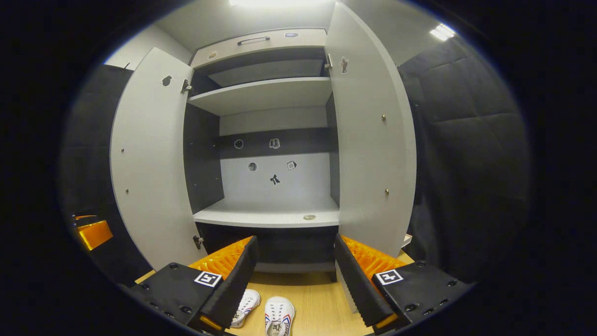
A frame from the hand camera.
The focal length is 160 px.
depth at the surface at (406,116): 13 cm
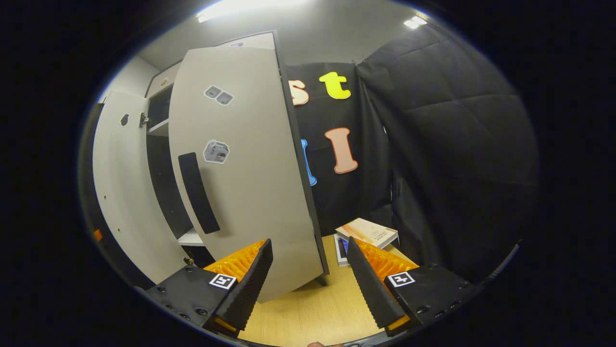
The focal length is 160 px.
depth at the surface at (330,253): 63 cm
